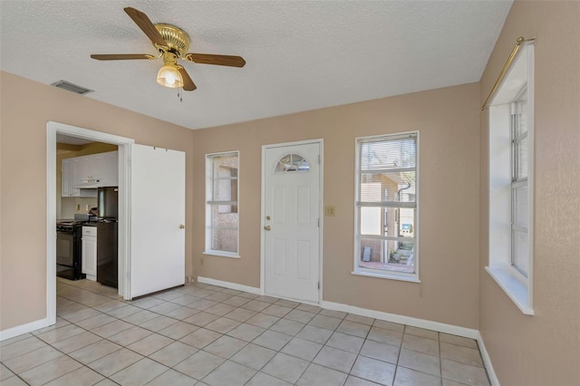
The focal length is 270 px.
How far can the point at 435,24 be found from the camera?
181 cm

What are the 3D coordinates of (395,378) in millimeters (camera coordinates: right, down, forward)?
(801, 1405, 2020)

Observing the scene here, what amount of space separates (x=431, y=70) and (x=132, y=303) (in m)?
4.31

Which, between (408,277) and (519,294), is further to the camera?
(408,277)

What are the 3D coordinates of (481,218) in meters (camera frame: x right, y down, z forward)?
(1.80, 0.24, 2.50)

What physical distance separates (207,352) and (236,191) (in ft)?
7.61

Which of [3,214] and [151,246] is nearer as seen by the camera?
[3,214]

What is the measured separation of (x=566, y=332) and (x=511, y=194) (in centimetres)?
138

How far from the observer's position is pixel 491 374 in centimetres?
196

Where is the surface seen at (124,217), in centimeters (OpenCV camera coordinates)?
(-221, 33, 356)

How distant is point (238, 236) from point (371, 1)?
327 cm

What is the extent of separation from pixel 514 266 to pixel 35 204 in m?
4.33

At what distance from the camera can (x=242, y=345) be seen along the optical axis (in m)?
2.45

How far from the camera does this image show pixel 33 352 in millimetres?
2291

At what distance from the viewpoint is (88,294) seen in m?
3.71

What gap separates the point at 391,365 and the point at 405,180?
1814mm

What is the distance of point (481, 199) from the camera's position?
2.49 meters

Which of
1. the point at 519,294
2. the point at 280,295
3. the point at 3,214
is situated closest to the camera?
the point at 519,294

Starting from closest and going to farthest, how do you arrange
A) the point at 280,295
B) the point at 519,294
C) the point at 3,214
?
the point at 519,294 → the point at 3,214 → the point at 280,295

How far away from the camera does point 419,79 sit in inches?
102

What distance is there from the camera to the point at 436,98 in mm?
2785

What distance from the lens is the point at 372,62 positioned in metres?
2.31

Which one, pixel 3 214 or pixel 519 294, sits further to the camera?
pixel 3 214
